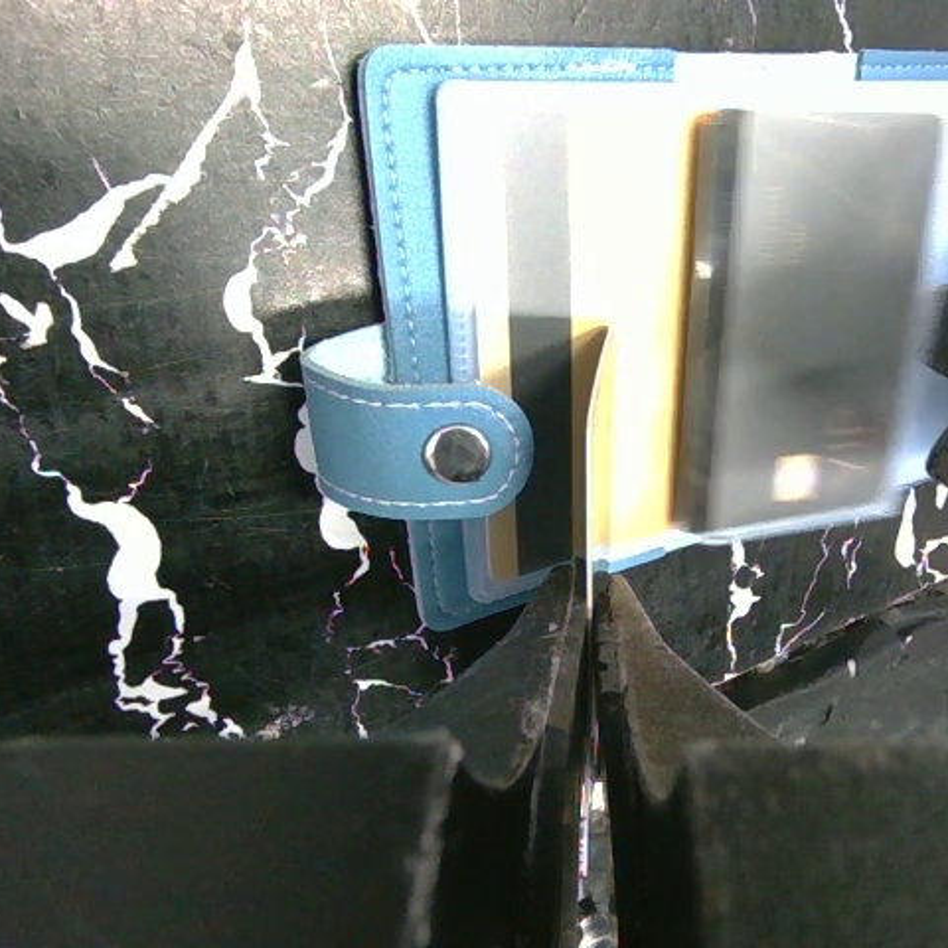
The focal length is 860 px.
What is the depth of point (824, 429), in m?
0.19
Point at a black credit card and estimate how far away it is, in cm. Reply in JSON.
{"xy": [810, 307], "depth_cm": 17.7}
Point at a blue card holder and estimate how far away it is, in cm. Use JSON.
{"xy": [397, 394], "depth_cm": 12.2}
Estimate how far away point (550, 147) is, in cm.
14.2
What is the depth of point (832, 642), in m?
0.25
